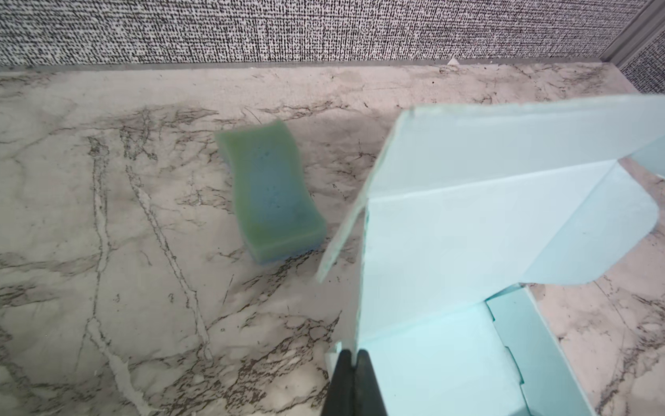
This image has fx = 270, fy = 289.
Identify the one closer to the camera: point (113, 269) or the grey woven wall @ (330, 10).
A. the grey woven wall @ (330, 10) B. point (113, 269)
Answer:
B. point (113, 269)
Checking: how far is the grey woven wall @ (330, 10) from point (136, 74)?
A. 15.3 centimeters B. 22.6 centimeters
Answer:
B. 22.6 centimeters
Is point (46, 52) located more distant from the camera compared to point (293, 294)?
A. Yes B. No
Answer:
A. Yes
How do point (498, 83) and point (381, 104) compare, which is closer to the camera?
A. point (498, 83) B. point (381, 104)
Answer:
B. point (381, 104)
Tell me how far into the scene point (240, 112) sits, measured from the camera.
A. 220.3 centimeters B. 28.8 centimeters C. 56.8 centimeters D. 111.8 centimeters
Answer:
B. 28.8 centimeters
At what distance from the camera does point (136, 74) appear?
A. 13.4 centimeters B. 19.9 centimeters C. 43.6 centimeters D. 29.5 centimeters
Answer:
D. 29.5 centimeters
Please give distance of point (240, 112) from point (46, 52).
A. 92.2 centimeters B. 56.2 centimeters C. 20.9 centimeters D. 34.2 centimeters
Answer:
C. 20.9 centimeters
